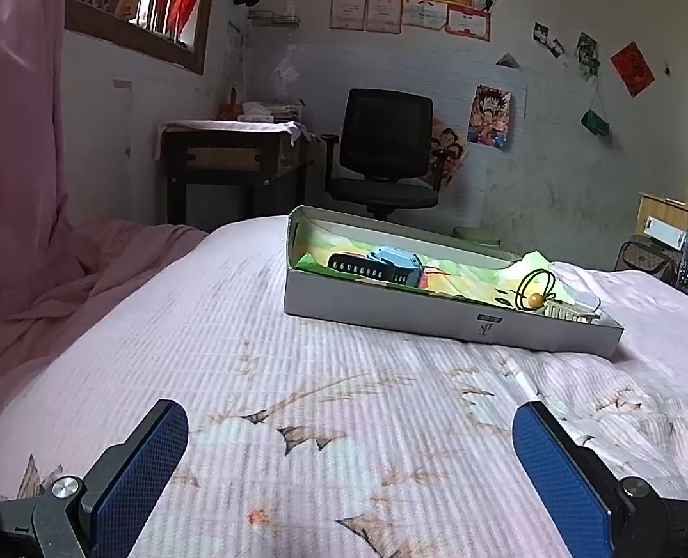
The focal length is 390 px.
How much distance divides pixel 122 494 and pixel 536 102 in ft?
8.608

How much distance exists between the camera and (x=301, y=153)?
5.502ft

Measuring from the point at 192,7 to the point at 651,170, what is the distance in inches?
117.13

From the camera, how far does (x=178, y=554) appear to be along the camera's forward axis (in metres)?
0.106

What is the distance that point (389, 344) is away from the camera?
0.280m

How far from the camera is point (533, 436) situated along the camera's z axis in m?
0.090

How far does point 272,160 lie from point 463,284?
0.822m

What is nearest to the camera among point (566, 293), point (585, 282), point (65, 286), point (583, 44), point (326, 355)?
point (326, 355)

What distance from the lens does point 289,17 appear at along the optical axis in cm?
188.9

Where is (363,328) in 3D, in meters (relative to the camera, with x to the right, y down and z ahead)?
(0.015, 0.037, 0.299)

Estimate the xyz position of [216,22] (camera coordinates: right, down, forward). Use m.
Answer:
(-0.540, -1.082, 1.339)

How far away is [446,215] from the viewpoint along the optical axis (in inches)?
91.47

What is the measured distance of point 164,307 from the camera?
29.0cm

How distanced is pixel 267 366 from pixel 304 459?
0.075 m

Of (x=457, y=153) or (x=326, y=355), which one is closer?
(x=326, y=355)

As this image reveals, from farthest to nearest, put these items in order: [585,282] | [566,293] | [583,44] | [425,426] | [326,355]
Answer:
1. [583,44]
2. [585,282]
3. [566,293]
4. [326,355]
5. [425,426]

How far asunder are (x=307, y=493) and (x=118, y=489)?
0.090 metres

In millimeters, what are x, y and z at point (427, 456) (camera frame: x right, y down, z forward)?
(38, 80, 163)

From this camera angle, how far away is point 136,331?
0.249 meters

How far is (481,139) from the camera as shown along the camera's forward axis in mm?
2170

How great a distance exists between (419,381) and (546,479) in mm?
152

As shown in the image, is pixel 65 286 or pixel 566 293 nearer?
pixel 566 293

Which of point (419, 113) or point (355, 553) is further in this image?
point (419, 113)
